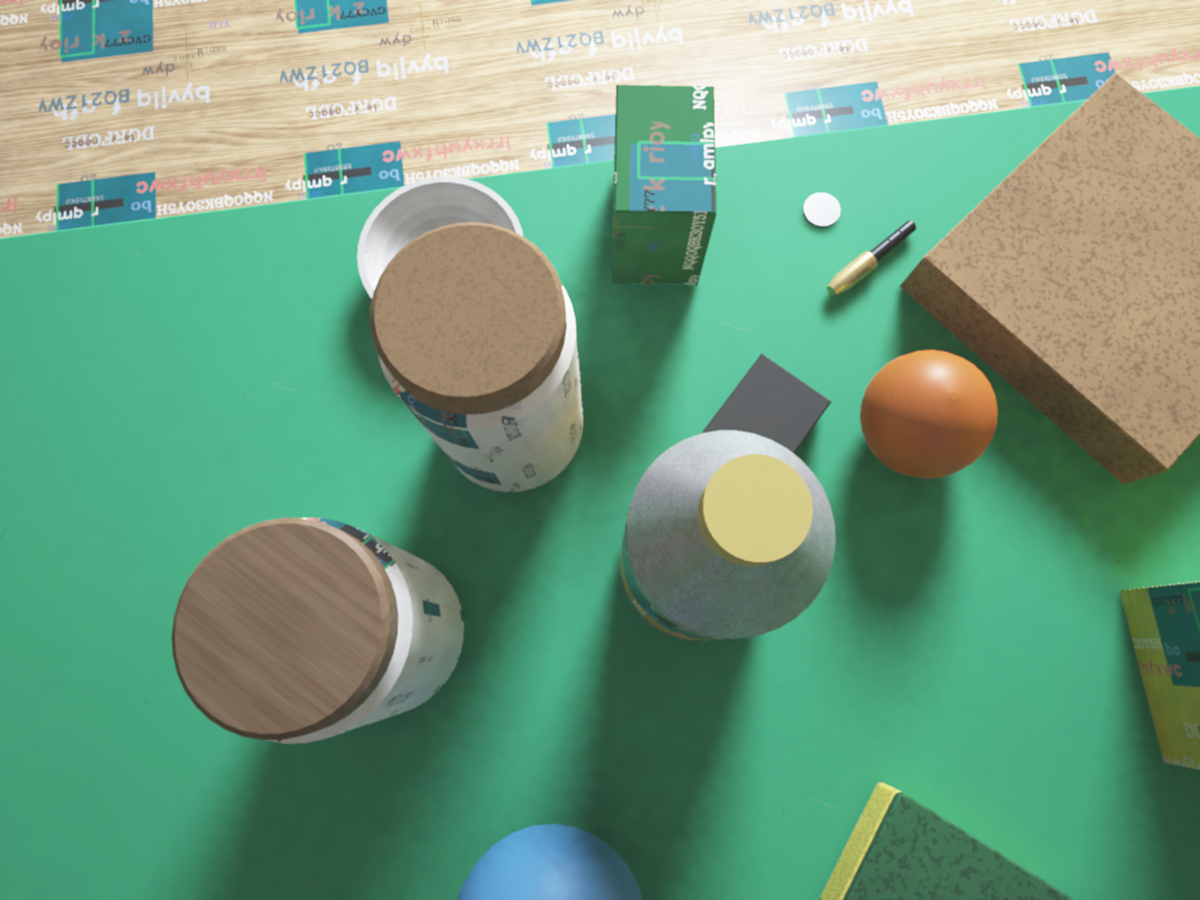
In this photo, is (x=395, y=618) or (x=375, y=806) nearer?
(x=395, y=618)

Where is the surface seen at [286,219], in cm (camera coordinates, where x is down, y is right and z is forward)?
(-11.8, -16.1, 41.7)

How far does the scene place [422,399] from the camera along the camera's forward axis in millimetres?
256

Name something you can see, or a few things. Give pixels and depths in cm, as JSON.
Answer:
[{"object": "jar", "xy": [483, 352], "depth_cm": 25.2}, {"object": "box", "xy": [663, 183], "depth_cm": 34.2}]

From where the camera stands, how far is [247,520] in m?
0.380

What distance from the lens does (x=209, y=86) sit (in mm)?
1234

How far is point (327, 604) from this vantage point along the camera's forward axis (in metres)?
0.246

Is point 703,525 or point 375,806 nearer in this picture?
point 703,525

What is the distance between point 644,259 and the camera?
14.97 inches

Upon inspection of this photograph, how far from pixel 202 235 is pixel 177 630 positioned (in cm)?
24.8

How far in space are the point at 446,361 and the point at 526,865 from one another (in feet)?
0.596

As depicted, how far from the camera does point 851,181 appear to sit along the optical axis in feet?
1.382

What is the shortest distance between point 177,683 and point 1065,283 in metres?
0.441

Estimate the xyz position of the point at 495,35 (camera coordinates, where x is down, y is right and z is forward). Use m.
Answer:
(-0.640, -0.161, 1.255)

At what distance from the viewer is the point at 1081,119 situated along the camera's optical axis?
39.3 centimetres

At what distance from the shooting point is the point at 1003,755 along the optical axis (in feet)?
1.166

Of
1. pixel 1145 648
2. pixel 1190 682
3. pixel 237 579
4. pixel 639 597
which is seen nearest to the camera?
pixel 237 579

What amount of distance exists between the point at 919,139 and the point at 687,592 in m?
0.305
